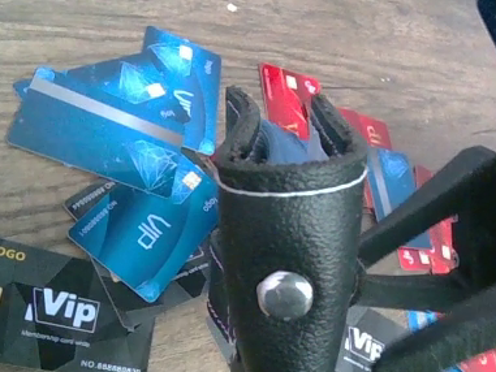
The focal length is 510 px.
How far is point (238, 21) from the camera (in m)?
0.383
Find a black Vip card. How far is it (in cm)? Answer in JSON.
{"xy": [33, 307], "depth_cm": 22.4}
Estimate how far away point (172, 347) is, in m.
0.253
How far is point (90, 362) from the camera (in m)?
0.228
